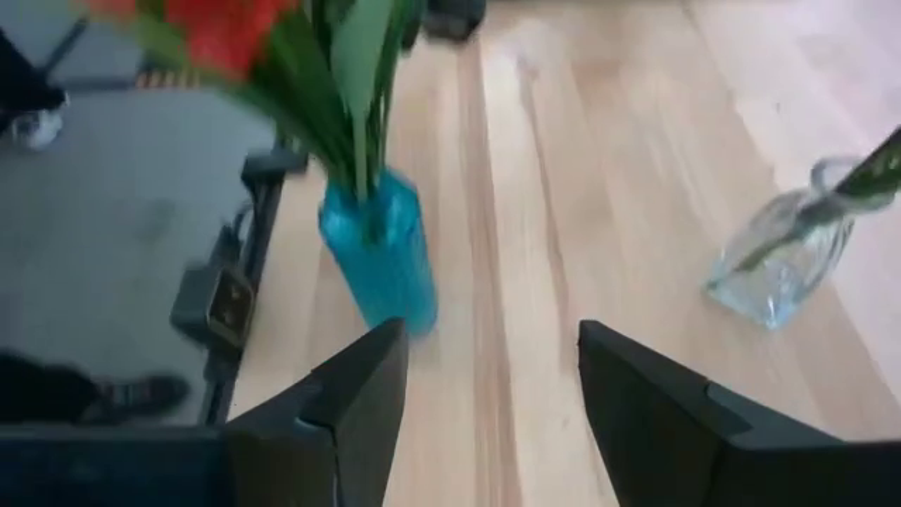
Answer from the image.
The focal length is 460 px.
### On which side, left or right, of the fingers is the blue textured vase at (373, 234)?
left

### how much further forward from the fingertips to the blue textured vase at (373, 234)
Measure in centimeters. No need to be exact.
12

